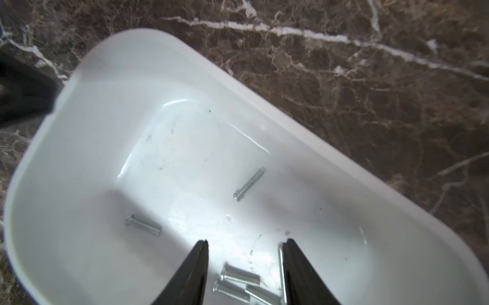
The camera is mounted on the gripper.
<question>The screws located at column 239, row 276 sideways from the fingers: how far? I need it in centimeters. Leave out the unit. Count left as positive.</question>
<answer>0.4</answer>
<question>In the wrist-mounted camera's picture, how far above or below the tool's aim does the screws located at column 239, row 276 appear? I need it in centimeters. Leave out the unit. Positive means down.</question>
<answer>6.5</answer>
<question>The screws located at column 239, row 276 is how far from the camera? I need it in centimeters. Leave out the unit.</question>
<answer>14.6</answer>
